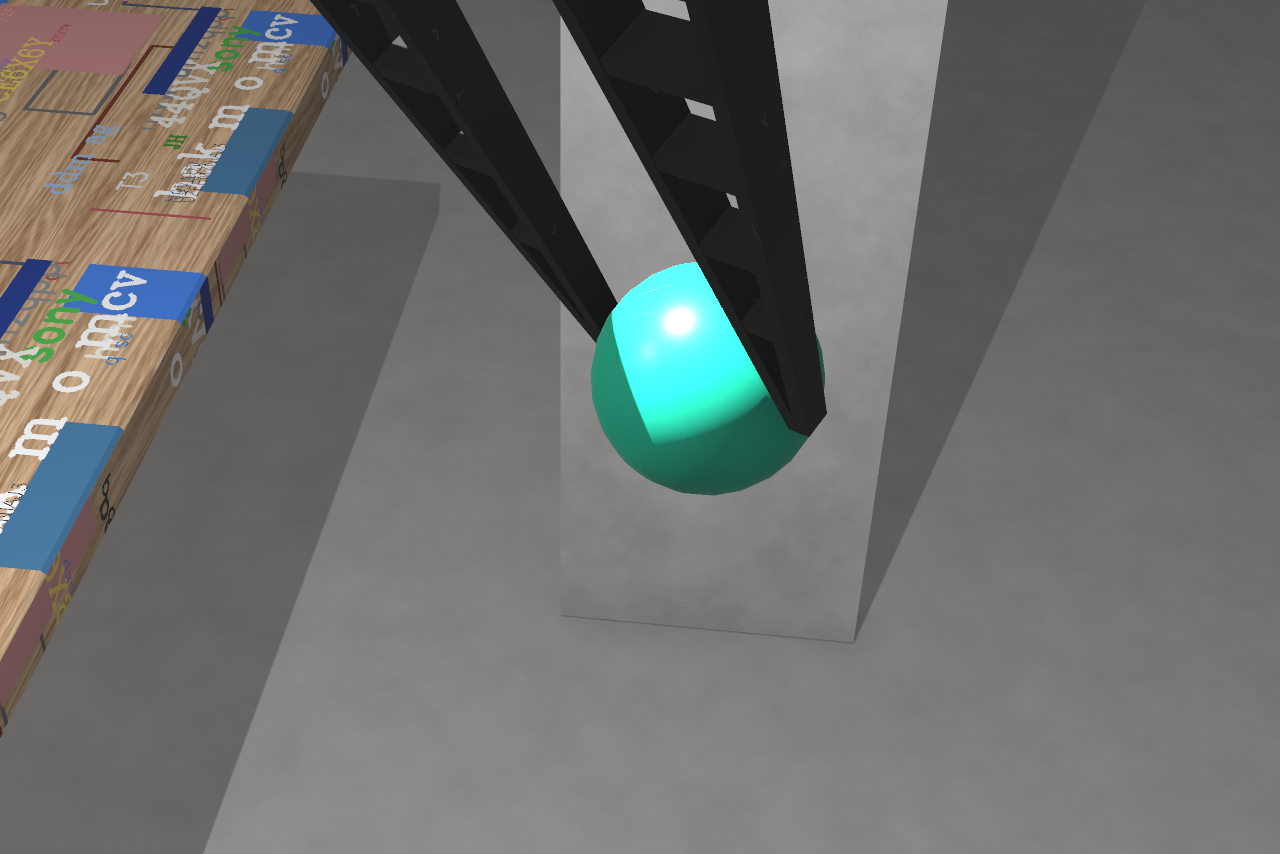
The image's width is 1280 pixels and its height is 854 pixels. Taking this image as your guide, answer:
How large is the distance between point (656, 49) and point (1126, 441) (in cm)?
158.4

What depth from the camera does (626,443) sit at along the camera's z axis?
29.0cm

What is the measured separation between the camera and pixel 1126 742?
142.2cm

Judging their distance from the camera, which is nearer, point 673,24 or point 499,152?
point 673,24

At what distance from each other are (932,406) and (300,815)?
30.11 inches

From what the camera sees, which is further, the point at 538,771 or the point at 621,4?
the point at 538,771

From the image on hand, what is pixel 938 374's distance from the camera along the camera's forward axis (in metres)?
1.807

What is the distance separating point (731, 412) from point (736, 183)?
0.063 metres

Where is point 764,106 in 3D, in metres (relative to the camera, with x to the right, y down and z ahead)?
(0.015, -0.040, 0.218)

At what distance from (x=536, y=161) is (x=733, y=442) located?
5.5cm

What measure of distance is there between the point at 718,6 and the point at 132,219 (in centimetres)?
71.5

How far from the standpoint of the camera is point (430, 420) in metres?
1.723

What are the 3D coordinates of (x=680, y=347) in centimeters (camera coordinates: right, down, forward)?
(0.6, -1.3, 28.1)

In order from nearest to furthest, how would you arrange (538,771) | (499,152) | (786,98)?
(499,152) → (786,98) → (538,771)

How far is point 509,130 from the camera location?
0.898ft

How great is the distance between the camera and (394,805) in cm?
135.1

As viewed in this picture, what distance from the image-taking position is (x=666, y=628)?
1.509 metres

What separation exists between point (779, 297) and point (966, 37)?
2.271 m

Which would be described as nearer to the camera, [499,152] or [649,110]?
[649,110]

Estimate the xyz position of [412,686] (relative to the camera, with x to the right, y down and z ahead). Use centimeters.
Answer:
(-18.7, 21.4, 144.8)

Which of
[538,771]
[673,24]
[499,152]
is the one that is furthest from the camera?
[538,771]

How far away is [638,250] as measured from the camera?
127.4 centimetres

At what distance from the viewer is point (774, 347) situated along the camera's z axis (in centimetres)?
26.3
